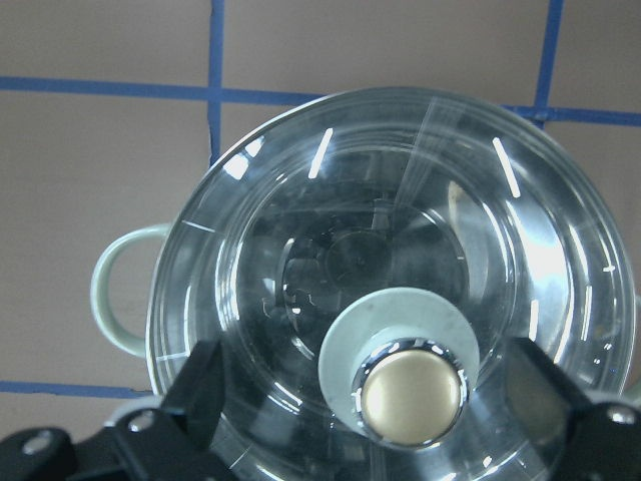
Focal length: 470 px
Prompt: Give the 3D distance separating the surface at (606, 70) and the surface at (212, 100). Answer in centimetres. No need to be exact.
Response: Best guess: 28 cm.

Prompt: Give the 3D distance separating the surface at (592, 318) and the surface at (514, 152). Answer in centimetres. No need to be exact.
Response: Best guess: 9 cm.

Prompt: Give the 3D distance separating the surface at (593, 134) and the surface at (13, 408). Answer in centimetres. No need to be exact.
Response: Best guess: 48 cm.

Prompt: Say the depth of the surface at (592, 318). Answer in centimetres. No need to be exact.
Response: Roughly 23 cm from the viewpoint.

